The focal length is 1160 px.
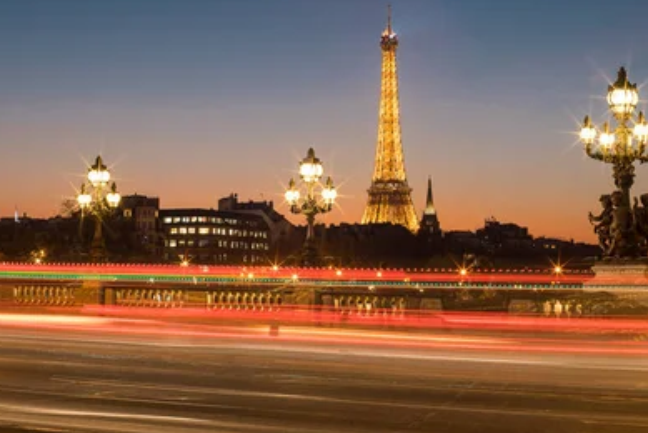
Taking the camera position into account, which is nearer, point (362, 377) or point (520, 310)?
point (362, 377)

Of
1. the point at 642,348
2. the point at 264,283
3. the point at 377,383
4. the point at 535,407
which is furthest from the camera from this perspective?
the point at 264,283

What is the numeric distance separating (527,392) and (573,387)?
3.60 feet

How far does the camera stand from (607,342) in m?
26.5

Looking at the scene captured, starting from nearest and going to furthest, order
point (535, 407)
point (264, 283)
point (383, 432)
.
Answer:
point (383, 432), point (535, 407), point (264, 283)

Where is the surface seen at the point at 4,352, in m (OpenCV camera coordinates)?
(-6.48, 2.75, 23.30)

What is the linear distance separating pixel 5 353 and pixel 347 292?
13.8 m

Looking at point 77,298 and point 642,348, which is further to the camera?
point 77,298

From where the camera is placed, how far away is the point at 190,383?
17926mm

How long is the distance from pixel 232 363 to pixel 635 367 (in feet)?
24.1

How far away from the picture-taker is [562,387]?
1791 centimetres

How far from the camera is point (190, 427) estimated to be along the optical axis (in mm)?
13140

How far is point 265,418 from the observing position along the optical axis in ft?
45.7

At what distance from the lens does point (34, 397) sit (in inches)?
626

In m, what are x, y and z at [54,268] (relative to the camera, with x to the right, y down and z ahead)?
(-10.75, 2.09, 45.85)

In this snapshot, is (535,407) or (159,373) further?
(159,373)

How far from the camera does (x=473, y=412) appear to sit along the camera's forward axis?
1483cm

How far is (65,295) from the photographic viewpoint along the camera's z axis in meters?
36.8

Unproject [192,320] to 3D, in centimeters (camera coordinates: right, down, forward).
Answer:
(-362, 286, 3172)

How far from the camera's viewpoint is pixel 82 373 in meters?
19.3

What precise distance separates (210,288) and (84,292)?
158 inches

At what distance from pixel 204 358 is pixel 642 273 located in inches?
841

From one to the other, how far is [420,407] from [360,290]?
20.2 m
